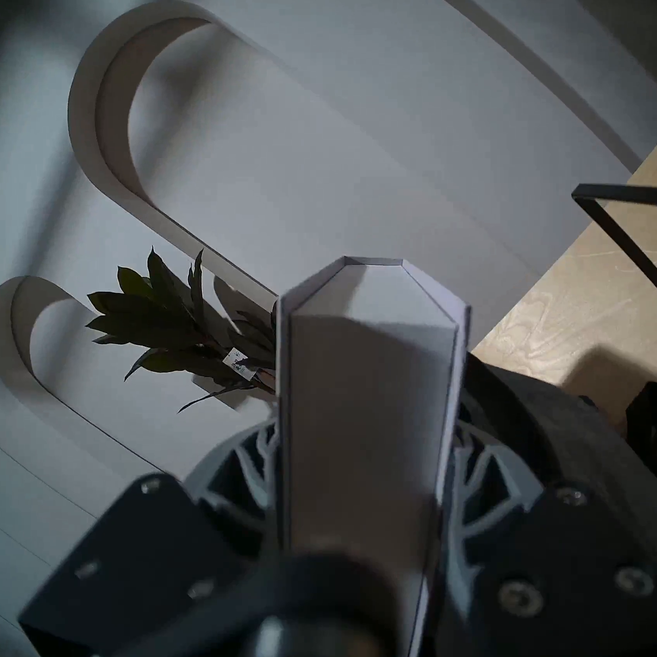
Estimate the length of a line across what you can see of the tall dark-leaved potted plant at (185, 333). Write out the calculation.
Real size: about 62.8 cm
Opposite edges: (118, 283), (258, 388)
Apparent size = sqrt((258 - 118)^2 + (388 - 283)^2) = 175 px
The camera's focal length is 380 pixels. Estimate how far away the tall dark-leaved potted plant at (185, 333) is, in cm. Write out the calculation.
Depth = focal length * real size / apparent size = 380 * 62.8 / 175 = 136.4 cm
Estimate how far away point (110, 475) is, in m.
1.827
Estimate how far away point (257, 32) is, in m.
1.196
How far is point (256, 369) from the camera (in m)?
1.431
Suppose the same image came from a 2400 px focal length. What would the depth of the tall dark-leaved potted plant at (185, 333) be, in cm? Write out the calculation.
Depth = focal length * real size / apparent size = 2400 * 62.8 / 175 = 861.3 cm
